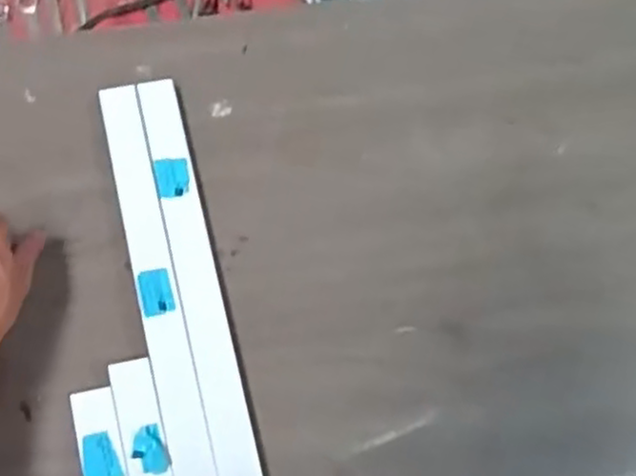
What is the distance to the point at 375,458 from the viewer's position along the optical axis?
23.16 inches

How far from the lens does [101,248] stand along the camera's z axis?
0.615 m

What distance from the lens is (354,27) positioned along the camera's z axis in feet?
2.543

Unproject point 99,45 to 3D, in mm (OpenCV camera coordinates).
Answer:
(-221, -194, 710)

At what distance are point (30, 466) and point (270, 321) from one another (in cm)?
23.6

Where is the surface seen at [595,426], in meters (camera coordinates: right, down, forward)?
(0.216, 0.155, 0.632)

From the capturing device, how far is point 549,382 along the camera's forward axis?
63.4 centimetres

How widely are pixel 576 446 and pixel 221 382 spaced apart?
0.286 metres

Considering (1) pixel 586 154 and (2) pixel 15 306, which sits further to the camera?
(1) pixel 586 154

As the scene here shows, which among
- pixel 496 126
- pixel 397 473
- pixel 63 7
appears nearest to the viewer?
pixel 397 473

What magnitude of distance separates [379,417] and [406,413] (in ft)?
0.074

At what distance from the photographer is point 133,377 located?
0.558 meters

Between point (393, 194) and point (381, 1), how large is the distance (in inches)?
9.05

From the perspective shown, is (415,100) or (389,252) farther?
(415,100)

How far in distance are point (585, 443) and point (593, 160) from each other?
0.265 metres

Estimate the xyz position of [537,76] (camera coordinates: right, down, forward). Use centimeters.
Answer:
(20.0, -15.1, 77.0)

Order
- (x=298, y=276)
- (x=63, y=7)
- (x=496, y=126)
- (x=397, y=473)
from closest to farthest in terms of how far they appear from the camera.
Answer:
(x=397, y=473) → (x=298, y=276) → (x=496, y=126) → (x=63, y=7)

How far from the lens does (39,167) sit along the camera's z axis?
0.640m

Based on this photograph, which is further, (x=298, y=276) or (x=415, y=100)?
(x=415, y=100)

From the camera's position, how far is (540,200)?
0.704 m

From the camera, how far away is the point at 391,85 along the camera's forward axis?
751 millimetres

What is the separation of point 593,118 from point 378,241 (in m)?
0.244

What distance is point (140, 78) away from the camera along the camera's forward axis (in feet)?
2.272
